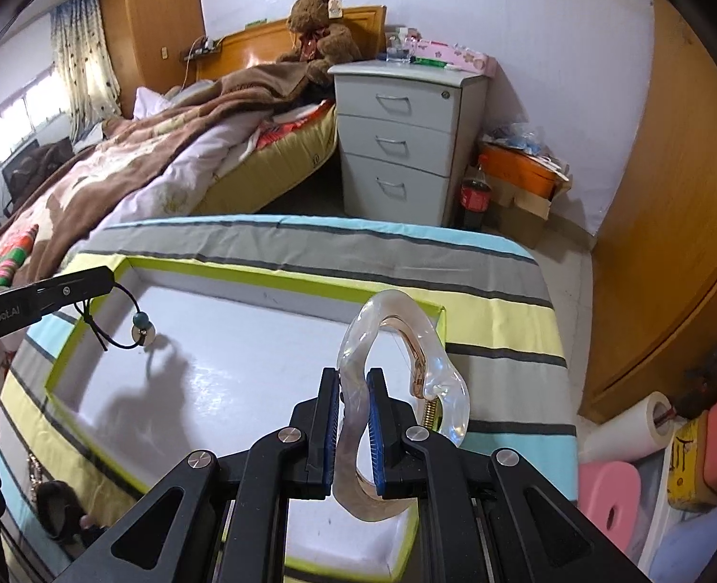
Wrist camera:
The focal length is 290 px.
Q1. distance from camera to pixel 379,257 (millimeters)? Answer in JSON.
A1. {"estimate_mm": 241}

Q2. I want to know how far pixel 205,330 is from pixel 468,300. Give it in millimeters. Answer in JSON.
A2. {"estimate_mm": 198}

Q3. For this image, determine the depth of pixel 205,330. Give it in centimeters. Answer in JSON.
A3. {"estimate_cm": 19.5}

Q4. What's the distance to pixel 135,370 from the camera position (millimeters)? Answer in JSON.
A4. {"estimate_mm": 170}

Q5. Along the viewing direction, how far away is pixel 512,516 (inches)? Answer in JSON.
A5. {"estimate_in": 1.7}

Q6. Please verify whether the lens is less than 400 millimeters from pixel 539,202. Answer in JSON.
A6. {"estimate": false}

